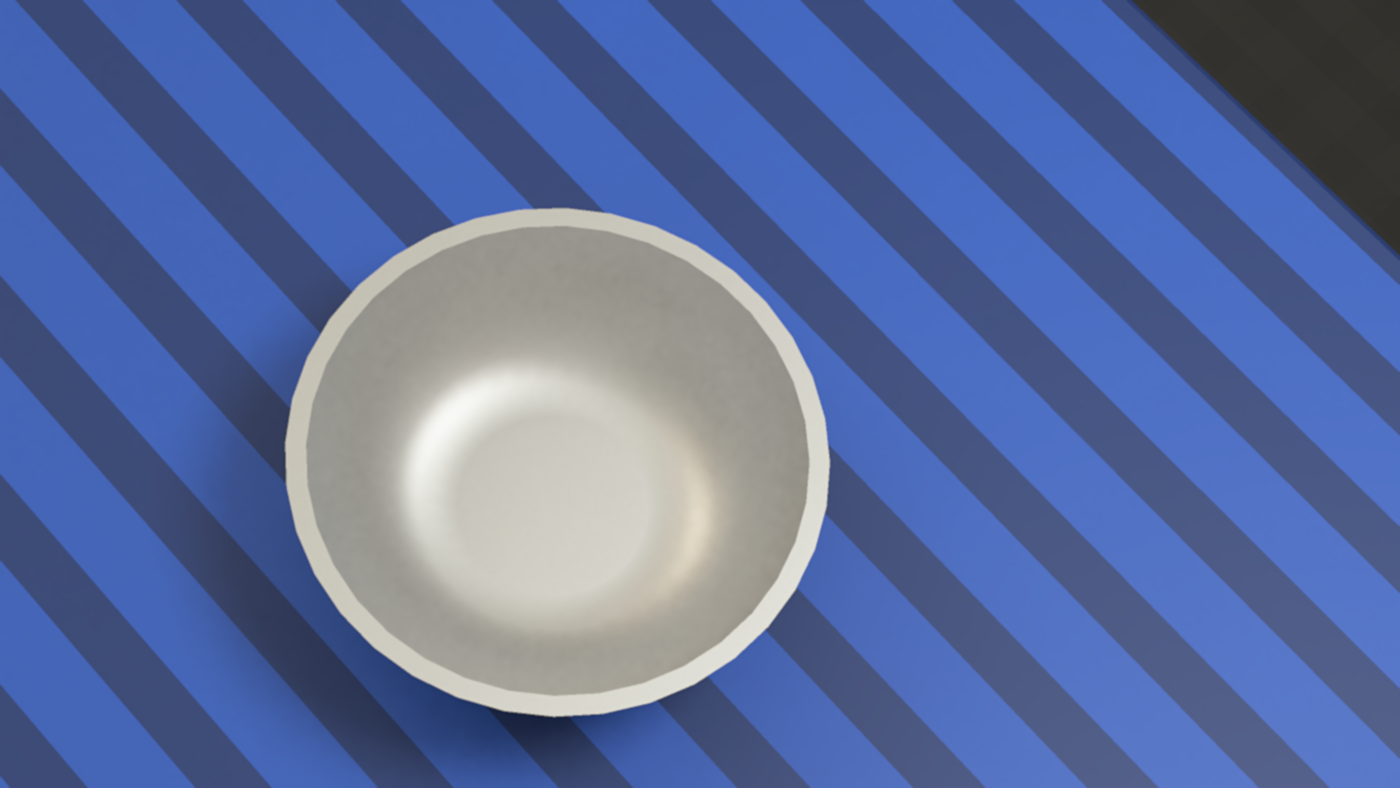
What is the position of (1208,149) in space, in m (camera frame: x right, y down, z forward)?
(0.086, -0.042, 0.467)

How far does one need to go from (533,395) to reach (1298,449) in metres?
0.125

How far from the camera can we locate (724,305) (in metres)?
0.422

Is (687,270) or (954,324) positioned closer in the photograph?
(687,270)

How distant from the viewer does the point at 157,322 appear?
0.437 m

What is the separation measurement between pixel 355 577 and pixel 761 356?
0.070 metres

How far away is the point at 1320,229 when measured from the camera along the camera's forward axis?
1.519 feet

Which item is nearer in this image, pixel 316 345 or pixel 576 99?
pixel 316 345

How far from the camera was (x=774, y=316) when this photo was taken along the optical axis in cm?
41.8

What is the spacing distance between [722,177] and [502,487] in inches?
2.66

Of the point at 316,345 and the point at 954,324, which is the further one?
the point at 954,324

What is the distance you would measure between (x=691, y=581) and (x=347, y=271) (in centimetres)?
7.7

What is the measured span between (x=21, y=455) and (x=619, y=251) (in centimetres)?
9.8

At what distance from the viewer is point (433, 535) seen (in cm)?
42.3

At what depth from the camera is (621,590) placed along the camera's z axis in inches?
16.65

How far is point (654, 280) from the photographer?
426 millimetres

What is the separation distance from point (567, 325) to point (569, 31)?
59 mm

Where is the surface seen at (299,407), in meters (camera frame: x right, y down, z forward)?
(-0.059, 0.002, 0.406)

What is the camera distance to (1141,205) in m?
0.462

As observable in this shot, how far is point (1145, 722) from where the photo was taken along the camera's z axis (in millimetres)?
427

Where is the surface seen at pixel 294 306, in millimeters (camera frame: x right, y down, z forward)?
(-65, -14, 440)
